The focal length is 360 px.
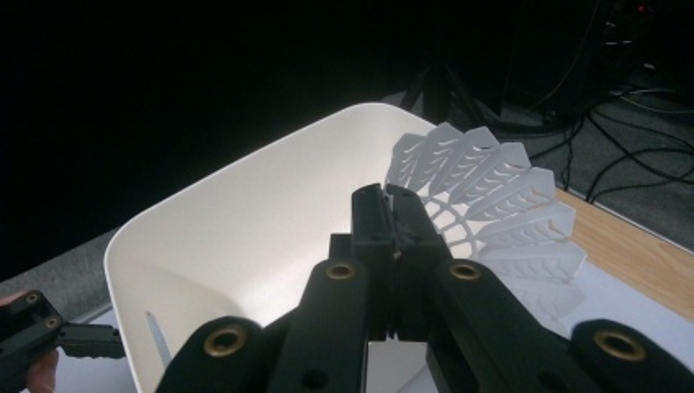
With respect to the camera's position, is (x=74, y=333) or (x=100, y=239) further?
(x=100, y=239)

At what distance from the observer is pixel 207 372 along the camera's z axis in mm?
51

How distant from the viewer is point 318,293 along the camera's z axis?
6.5 cm

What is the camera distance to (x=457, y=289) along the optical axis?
0.065 metres

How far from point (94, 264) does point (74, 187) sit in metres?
0.271

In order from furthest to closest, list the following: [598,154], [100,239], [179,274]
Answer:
[598,154]
[100,239]
[179,274]

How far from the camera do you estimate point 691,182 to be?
120.9 centimetres

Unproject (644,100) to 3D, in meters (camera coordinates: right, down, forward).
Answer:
(1.318, -0.423, 1.564)

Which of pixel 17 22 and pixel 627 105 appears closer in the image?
pixel 17 22

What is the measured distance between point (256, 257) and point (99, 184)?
1020 mm

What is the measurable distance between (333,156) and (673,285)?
1.170 feet

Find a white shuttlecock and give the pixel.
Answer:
(493, 203)

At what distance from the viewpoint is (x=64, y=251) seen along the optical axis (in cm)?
115.6

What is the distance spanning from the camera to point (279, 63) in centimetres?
123.0

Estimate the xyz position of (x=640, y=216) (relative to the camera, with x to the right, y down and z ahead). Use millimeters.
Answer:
(955, 68, 1145)

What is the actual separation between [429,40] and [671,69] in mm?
1123

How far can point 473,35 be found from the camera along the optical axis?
1306 millimetres

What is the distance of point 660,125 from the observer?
143.6 centimetres
